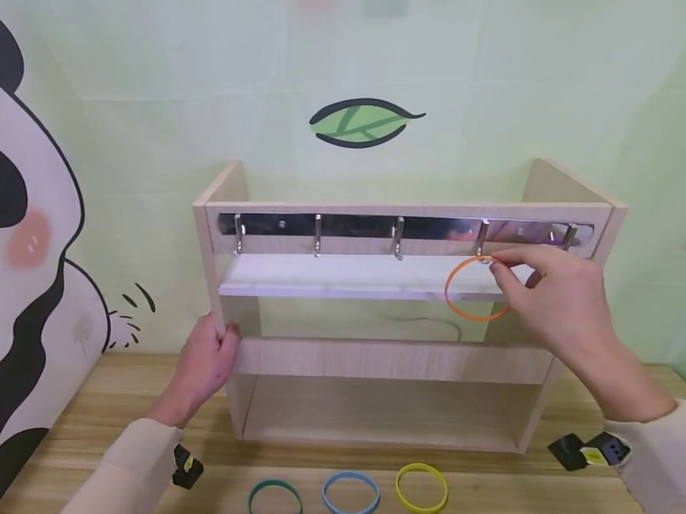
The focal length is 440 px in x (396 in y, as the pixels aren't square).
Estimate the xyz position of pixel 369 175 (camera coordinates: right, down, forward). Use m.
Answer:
(0.034, -0.122, 0.606)

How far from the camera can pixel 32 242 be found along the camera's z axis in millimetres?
549

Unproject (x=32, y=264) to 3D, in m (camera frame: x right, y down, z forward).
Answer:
(-0.415, 0.010, 0.552)

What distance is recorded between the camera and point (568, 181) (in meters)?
0.513

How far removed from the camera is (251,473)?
560mm

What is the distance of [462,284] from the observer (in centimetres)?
48.4

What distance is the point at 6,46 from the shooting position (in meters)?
0.475

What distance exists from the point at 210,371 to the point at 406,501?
30.5 cm

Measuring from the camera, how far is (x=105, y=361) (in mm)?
760

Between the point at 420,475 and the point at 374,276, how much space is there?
0.310 metres

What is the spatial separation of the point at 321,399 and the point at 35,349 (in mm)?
415

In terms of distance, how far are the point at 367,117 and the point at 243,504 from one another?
55.7cm

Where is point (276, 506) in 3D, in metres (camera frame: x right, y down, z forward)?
(-0.082, 0.340, 0.518)

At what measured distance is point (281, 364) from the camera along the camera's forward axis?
1.763 feet

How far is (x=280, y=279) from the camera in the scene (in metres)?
0.483

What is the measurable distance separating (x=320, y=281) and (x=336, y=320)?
30.5 cm

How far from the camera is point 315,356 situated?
536mm

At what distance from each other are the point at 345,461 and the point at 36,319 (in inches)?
19.01
